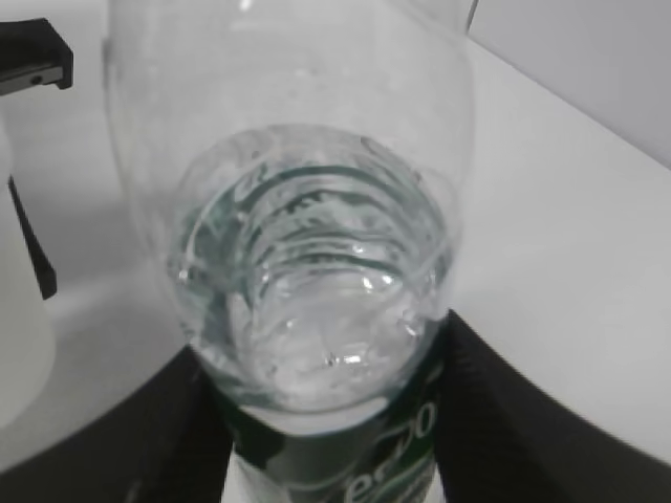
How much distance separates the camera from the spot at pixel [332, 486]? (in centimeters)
9.0 cm
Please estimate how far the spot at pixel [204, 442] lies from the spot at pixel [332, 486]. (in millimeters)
23 mm
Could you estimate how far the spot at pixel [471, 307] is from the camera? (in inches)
10.5 in
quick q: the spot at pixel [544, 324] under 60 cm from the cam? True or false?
True
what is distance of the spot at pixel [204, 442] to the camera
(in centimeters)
8.9 cm
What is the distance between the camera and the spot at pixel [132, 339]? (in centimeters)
22.9 cm
